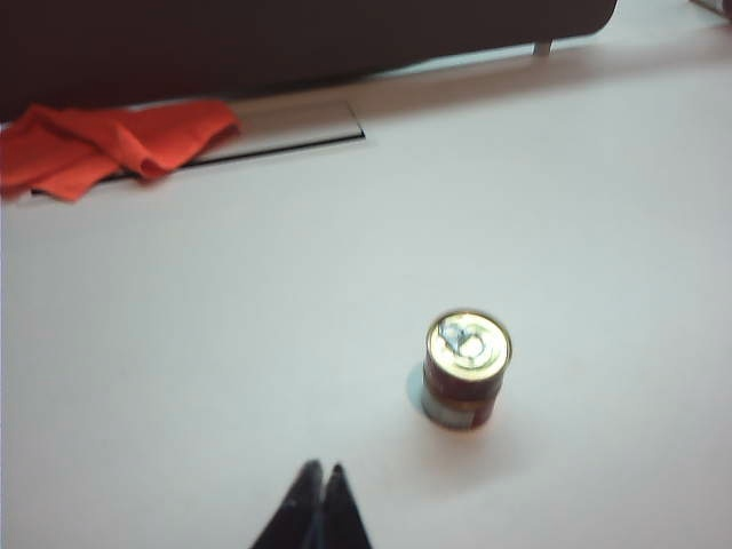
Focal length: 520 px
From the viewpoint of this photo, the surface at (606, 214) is 52.6 centimetres away.
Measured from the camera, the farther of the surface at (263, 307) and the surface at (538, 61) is the surface at (538, 61).
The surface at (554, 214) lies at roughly 52.7 centimetres from the camera.
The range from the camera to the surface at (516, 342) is 41.7 centimetres.
